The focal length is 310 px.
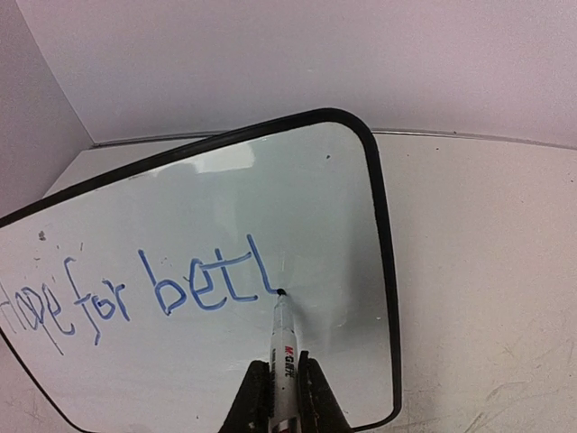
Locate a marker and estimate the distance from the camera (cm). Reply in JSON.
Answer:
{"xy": [282, 343], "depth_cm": 10.0}

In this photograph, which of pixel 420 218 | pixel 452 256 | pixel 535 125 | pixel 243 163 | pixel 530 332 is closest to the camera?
pixel 243 163

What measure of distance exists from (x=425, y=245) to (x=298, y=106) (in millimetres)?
324

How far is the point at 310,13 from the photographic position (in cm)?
37.7

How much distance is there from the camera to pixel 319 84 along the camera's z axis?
0.465m

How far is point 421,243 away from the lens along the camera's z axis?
1.010 ft

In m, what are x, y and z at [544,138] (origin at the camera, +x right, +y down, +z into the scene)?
(0.441, -0.133, 0.382)

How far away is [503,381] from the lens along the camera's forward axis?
192 millimetres

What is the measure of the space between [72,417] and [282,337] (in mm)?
248

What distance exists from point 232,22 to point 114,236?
0.421m

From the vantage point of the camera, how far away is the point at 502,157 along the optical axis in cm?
36.3

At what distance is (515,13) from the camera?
0.270 metres

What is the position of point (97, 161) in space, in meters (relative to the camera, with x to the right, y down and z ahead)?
(-0.416, -0.127, 0.614)

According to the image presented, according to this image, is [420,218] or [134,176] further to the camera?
[420,218]

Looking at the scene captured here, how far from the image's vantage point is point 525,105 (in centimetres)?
36.0

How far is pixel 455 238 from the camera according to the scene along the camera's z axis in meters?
0.300

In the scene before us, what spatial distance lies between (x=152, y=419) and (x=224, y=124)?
520 mm

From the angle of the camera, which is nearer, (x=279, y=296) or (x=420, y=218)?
(x=279, y=296)
